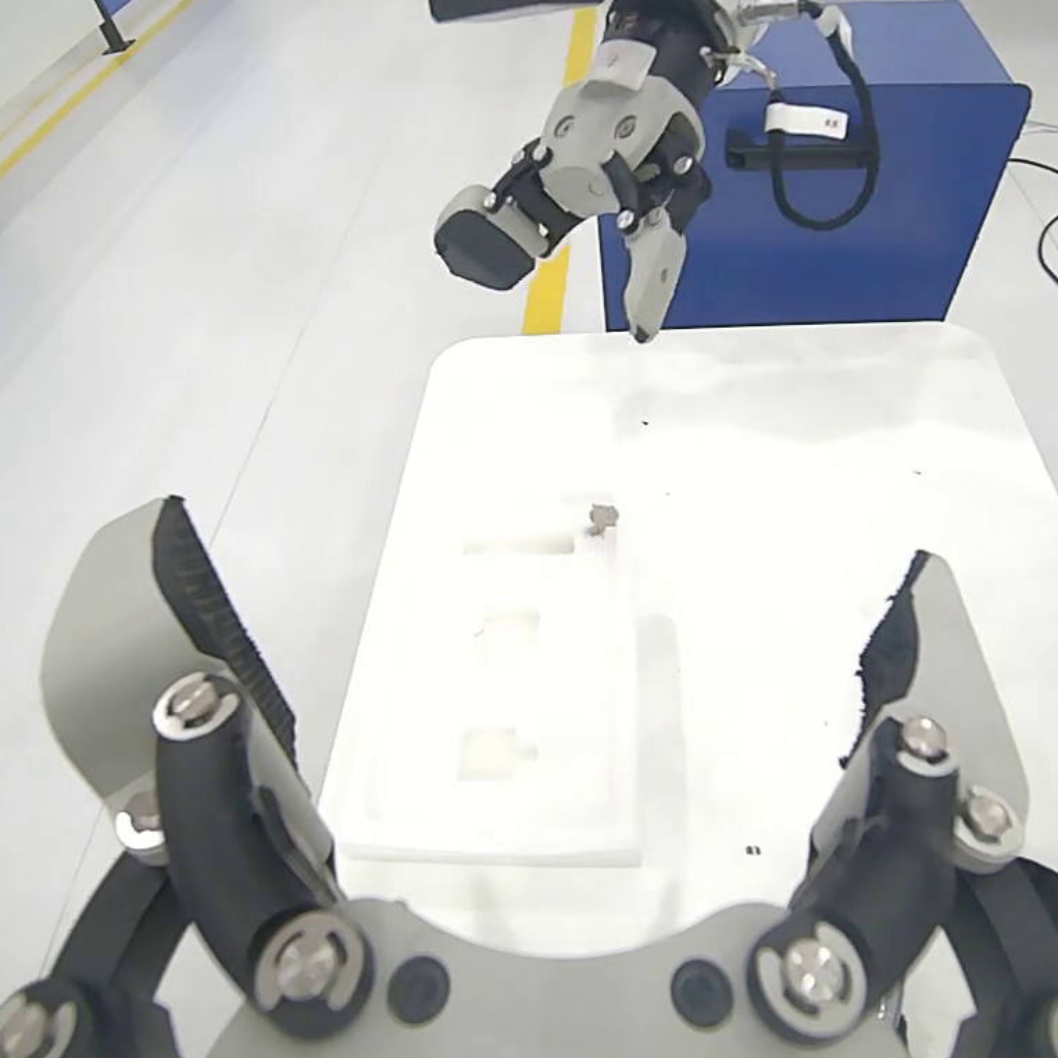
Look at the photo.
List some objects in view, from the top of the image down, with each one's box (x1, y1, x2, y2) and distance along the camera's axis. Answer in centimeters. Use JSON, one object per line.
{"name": "small metal part", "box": [153, 672, 240, 741], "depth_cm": 8.2}
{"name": "small metal part", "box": [952, 783, 1025, 872], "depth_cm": 7.6}
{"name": "small metal part", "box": [114, 787, 167, 866], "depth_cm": 8.1}
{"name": "small metal part", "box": [254, 911, 365, 1012], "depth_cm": 6.0}
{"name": "small metal part", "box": [754, 922, 868, 1041], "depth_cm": 5.8}
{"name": "small metal part", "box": [386, 955, 451, 1026], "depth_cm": 6.0}
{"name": "small metal part", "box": [669, 958, 733, 1030], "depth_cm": 6.0}

